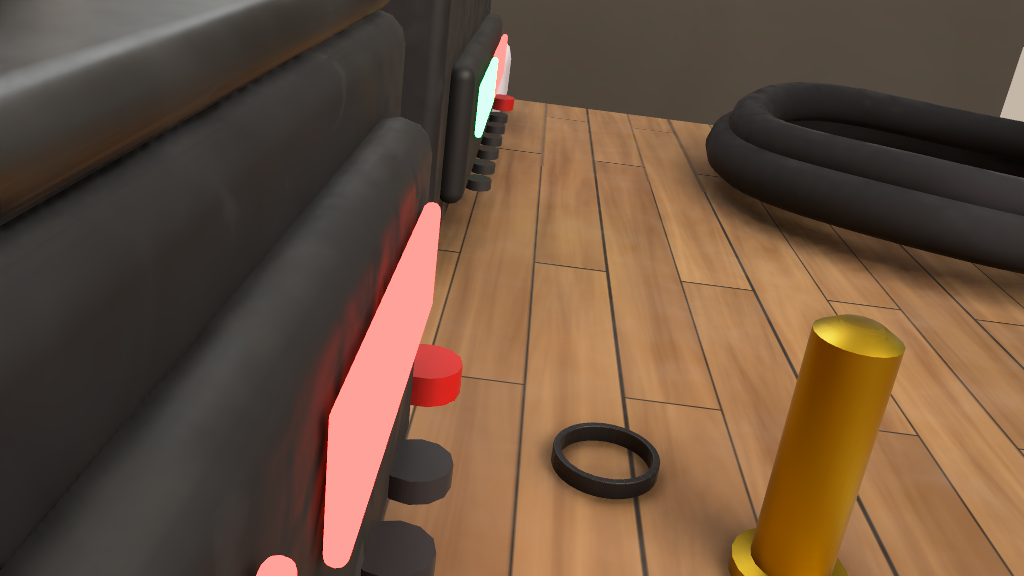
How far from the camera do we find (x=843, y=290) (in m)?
0.756

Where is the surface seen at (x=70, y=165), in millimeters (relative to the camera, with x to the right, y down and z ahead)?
(-59, -16, 121)

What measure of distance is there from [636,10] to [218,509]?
2349mm

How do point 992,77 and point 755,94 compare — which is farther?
point 992,77

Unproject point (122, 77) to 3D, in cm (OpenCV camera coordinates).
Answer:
(-5.9, -3.2, 13.6)

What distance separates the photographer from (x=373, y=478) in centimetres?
21.6

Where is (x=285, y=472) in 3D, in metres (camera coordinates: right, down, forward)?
(-0.039, 0.032, 0.157)

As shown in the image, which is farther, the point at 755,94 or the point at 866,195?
the point at 755,94

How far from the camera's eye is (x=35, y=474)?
4.36 inches

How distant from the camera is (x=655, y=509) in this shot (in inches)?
17.52

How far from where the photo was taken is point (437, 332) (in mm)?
594

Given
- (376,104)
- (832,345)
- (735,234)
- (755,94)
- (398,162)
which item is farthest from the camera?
(755,94)

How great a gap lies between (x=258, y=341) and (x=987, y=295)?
2.552ft

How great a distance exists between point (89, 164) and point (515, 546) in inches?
12.47

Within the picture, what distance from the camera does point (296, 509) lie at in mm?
171

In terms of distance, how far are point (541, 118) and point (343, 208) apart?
1019mm

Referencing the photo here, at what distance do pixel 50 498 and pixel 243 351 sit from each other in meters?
0.045

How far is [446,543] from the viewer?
403mm

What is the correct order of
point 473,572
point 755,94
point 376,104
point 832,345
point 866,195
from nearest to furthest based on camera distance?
point 376,104, point 832,345, point 473,572, point 866,195, point 755,94

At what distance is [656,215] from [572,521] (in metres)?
0.504

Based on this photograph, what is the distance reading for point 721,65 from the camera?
7.765ft

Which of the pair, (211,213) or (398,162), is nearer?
(211,213)

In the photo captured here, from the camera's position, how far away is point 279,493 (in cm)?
15.5
